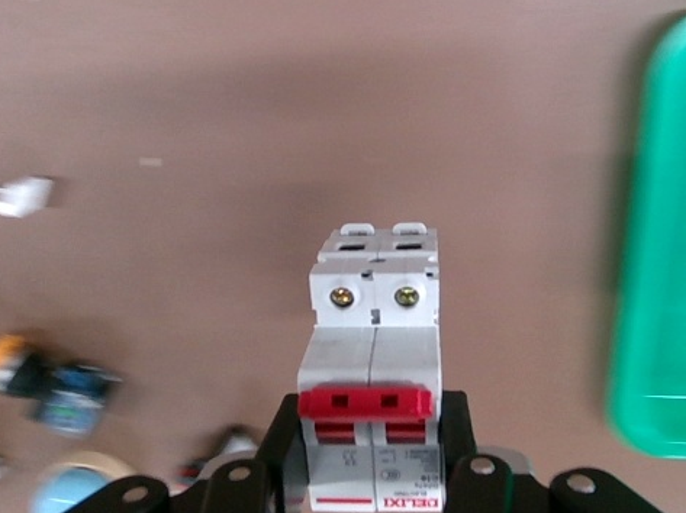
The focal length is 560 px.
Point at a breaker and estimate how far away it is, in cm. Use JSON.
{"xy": [370, 374], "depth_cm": 13.9}
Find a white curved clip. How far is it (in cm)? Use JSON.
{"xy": [22, 196], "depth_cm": 32.6}
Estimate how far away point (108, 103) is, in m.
0.32
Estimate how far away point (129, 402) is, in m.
0.39
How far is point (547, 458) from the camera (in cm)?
38.1
